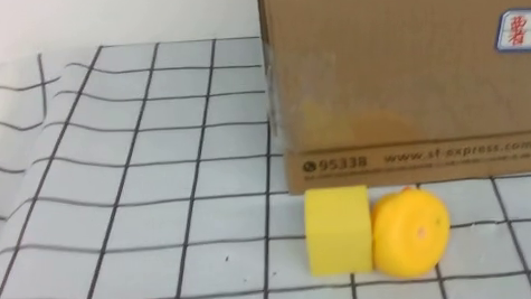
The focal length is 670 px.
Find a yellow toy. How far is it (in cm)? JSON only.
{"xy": [338, 225], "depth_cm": 36.3}
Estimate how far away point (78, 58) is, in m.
0.57
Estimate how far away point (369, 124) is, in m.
0.40
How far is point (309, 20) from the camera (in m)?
0.34
